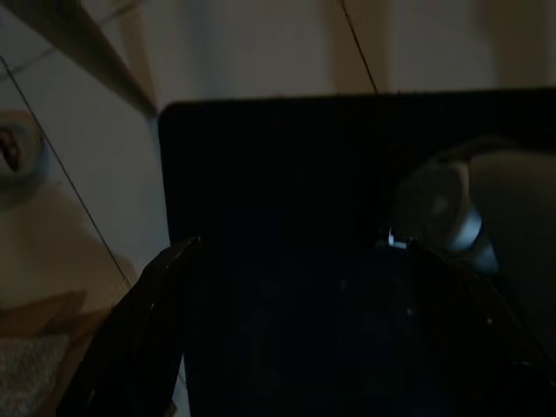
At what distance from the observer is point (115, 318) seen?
0.238 feet

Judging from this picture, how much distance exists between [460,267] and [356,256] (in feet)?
1.572

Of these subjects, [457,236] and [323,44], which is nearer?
[457,236]

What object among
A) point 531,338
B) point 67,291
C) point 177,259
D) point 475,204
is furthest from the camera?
point 67,291

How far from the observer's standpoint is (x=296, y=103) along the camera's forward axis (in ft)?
1.756

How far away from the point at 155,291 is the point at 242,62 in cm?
51.5

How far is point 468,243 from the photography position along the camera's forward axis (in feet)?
0.778

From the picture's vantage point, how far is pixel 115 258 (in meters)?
0.598

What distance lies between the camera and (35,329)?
46.6cm

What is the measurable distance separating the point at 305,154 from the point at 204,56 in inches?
8.40

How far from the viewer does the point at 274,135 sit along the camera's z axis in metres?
0.542

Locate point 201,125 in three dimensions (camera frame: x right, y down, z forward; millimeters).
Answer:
(-124, -128, 547)

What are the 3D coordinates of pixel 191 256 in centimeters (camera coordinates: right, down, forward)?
(-2.5, 1.4, 9.9)

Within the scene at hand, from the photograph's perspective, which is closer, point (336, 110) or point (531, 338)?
point (531, 338)

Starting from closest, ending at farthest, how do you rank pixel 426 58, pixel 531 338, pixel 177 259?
pixel 531 338, pixel 177 259, pixel 426 58

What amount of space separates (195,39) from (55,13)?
0.309 m

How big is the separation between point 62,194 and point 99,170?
0.080 metres

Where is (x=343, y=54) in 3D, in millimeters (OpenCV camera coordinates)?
(92, -229, 525)

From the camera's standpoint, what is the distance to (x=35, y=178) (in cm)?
58.7

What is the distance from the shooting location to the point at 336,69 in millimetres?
528

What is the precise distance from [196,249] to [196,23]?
20.73 inches

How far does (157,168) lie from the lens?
56.5 centimetres

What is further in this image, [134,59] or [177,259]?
[134,59]
